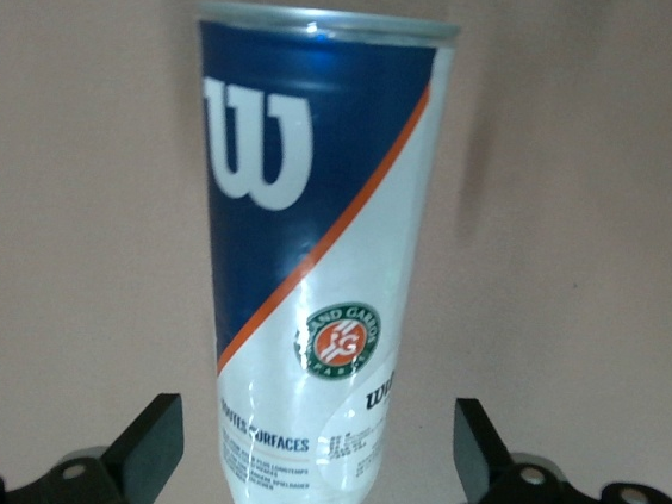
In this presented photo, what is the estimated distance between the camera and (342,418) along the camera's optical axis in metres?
0.16

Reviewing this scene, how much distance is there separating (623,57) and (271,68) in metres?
0.14

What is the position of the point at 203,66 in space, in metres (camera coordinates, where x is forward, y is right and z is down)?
(0.122, -0.035, -0.049)

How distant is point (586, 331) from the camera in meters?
0.22

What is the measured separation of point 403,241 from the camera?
13.7 cm

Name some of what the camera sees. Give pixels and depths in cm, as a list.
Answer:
- ball can (316, 268): 12.9 cm

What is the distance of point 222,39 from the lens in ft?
0.36

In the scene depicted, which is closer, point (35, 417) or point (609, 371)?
point (609, 371)

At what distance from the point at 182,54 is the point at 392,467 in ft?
0.80

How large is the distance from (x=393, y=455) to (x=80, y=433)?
182mm

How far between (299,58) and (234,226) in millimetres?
51

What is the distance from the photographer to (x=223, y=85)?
0.12 metres

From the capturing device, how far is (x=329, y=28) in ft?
0.33

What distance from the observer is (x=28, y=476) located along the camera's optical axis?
11.31 inches

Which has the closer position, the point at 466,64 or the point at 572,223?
the point at 466,64

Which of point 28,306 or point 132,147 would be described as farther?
point 28,306

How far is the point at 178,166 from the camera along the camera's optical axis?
19.2cm

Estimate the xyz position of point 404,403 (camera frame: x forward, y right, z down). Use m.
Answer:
(0.248, 0.037, 0.082)
